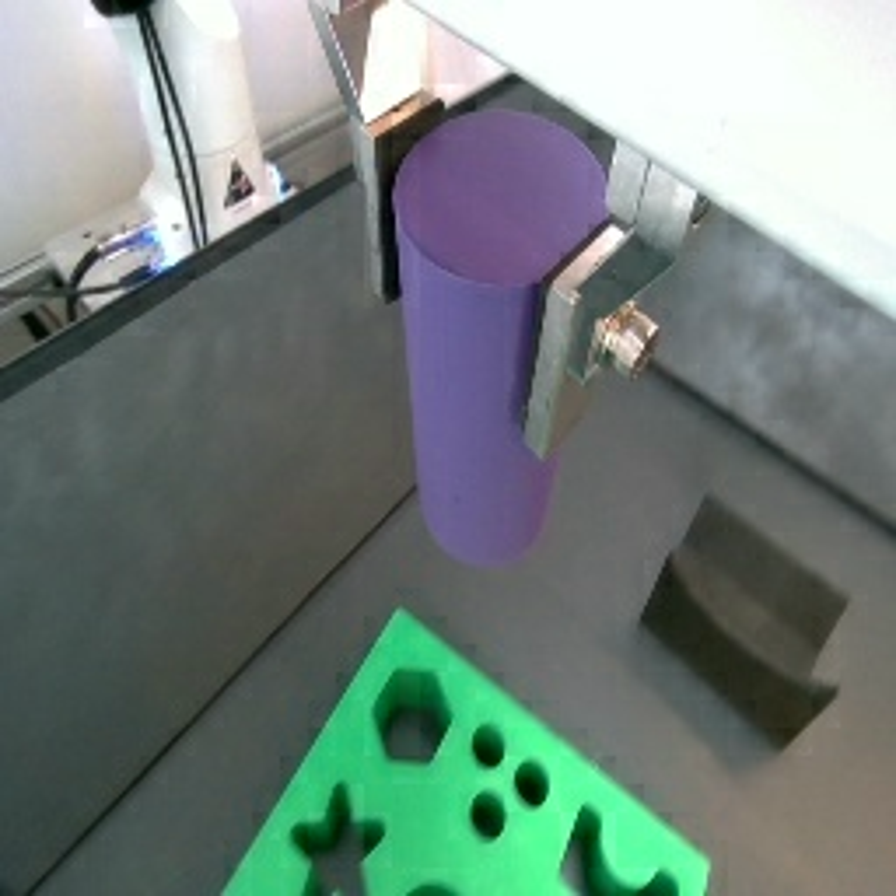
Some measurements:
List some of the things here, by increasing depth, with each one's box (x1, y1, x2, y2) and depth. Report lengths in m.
1. green shape sorting board: [224, 609, 710, 896]; 0.340 m
2. dark gray curved block: [640, 497, 847, 746]; 0.457 m

